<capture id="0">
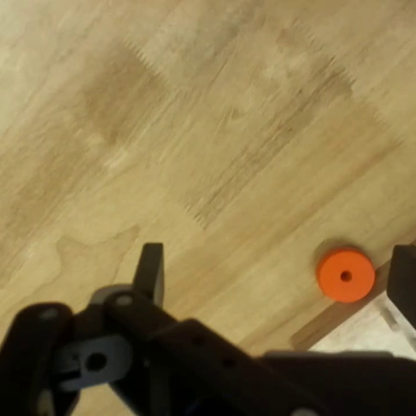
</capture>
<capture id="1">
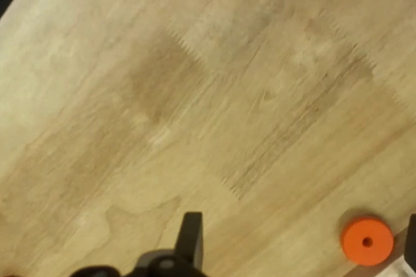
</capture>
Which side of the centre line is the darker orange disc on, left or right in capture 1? right
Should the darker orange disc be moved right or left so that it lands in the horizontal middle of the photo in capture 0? left
